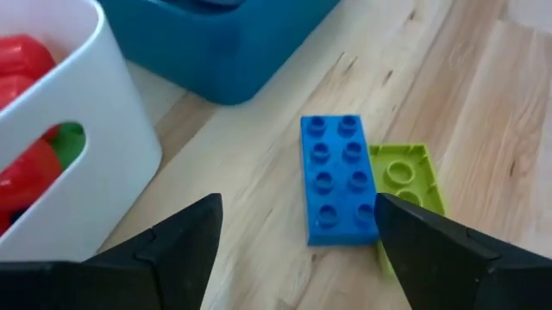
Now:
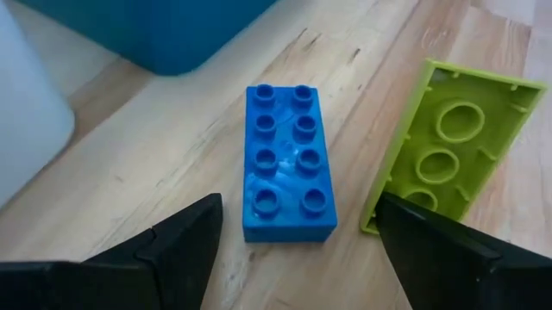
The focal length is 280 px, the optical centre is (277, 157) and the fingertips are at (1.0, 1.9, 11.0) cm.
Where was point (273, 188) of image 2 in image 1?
[332, 204]
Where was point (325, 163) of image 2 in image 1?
[371, 182]
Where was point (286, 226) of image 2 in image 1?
[344, 234]
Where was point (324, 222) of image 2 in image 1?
[374, 230]
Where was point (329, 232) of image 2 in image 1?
[378, 237]
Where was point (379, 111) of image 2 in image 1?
[414, 128]
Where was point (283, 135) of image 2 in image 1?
[335, 159]
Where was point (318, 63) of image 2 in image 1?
[357, 86]
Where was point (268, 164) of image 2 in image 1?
[326, 184]
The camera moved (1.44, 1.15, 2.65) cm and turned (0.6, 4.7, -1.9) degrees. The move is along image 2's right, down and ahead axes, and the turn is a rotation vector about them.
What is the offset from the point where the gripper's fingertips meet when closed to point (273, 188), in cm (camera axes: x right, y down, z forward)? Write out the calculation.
In image 1: (332, 204)
Lens distortion: small
With the camera's turn undone = (332, 204) rotated by (-0.6, -4.7, 1.9) degrees = (307, 208)
Shift in x = 307 - 273 = 34 px
Pixels from centre = 307 - 277 = 30 px
Depth = (focal length * move right - pixels from centre * move ahead) / shift = (280 * 1.44 - 30 * 2.65) / 34 = (403.2 - 79.5) / 34 = 323.7 / 34 = 9.5 cm
Right of the camera = (x - centre x) * depth / focal length = (273 - 277) * 9.5 / 280 = -0.1 cm
Down from the camera = (y - centre y) * depth / focal length = (188 - 157) * 9.5 / 280 = 1.1 cm
Offset = (right, down, depth) - fingertips = (-0.1, 1.1, 9.5) - (1.0, 1.9, 11.0) = (-1.1, -0.8, -1.5) cm
Between the fingers? maybe
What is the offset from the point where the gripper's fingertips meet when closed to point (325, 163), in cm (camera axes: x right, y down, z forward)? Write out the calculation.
In image 1: (371, 182)
Lens distortion: small
With the camera's turn undone = (371, 182) rotated by (-0.6, -4.7, 1.9) degrees = (345, 187)
Shift in y = 187 - 163 = 24 px
Pixels from centre = 187 - 157 = 30 px
Depth = (focal length * move down - pixels from centre * move ahead) / shift = (280 * 1.15 - 30 * 2.65) / 24 = (322 - 79.5) / 24 = 242.5 / 24 = 10.1 cm
Right of the camera = (x - centre x) * depth / focal length = (325 - 277) * 10.1 / 280 = 1.7 cm
Down from the camera = (y - centre y) * depth / focal length = (163 - 157) * 10.1 / 280 = 0.2 cm
Offset = (right, down, depth) - fingertips = (1.7, 0.2, 10.1) - (1.0, 1.9, 11.0) = (0.7, -1.7, -0.9) cm
Between the fingers? no
